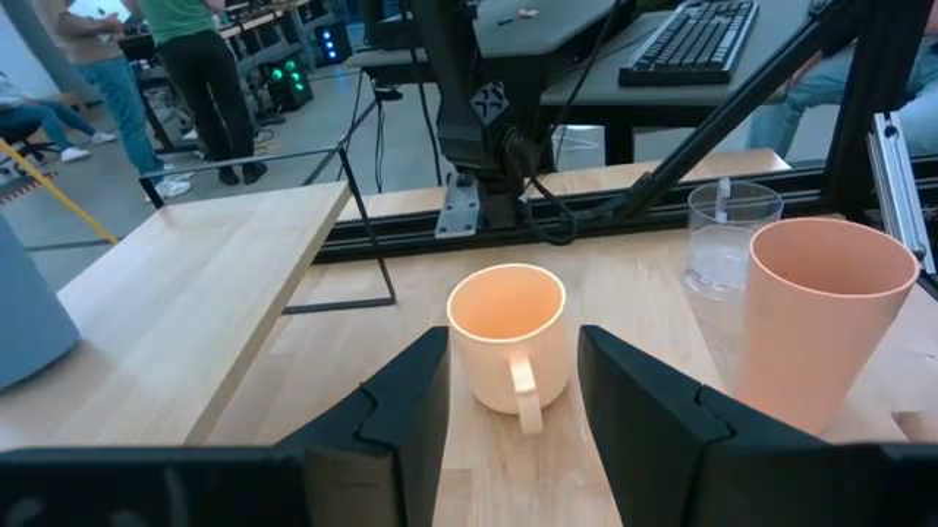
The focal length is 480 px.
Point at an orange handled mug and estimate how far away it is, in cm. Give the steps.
Pixel: (506, 302)
Endpoints: (504, 265), (512, 413)
Size in pixels = sqrt((512 - 504)**2 + (413 - 265)**2) = 148 px
Physical size ~ 11.2 cm
Distance from the camera = focal length * physical size / size in pixels = 480 * 11.2 / 148 = 36.3 cm
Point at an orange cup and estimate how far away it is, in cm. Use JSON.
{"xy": [831, 277], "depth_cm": 29.1}
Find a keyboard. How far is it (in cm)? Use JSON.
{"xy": [689, 53], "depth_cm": 71.8}
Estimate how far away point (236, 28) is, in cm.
415.4
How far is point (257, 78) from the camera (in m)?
4.431
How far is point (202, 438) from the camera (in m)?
0.225
